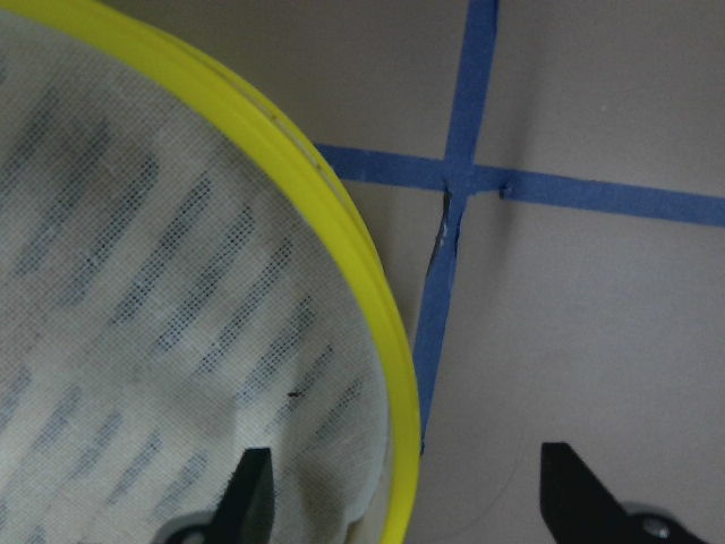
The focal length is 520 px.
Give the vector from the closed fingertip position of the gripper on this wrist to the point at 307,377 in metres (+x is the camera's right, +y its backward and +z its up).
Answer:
(-0.029, 0.003, 0.027)

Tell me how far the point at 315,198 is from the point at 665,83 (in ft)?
0.410

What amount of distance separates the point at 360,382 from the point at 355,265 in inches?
2.14

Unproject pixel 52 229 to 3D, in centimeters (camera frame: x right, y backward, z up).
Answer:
(-8.6, -14.2, 1.1)

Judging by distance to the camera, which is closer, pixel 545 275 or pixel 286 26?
pixel 286 26

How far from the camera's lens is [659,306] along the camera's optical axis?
18.6cm

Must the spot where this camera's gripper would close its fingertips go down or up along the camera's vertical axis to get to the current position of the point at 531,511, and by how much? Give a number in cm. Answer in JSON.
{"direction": "down", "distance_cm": 3.7}

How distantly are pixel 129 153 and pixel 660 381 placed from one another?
0.642 feet

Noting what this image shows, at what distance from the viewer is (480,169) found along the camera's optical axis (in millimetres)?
166

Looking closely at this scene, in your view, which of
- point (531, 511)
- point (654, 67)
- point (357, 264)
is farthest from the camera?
point (531, 511)

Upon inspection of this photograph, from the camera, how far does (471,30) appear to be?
0.503 feet

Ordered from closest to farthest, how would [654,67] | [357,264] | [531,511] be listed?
[357,264], [654,67], [531,511]

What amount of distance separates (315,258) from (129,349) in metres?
0.061

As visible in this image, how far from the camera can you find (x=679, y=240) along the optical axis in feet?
0.587

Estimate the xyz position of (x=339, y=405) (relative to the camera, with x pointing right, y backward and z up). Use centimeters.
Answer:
(-0.9, -15.7, -4.1)

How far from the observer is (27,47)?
0.411 ft

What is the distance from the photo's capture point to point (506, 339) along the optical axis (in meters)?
0.185

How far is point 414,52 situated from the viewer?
0.154 metres

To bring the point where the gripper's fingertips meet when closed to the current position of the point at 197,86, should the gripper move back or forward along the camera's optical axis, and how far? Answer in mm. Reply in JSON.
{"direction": "back", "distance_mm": 58}

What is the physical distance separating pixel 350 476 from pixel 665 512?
0.476 feet

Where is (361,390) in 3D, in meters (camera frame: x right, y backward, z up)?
(-0.002, -0.154, -0.036)

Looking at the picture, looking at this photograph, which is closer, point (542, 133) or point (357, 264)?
point (357, 264)

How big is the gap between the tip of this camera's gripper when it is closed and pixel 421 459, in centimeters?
4.0

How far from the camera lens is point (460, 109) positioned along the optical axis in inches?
6.29

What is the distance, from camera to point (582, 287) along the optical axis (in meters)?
0.181

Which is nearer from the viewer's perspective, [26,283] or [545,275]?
[26,283]

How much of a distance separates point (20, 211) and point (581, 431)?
20.0 cm
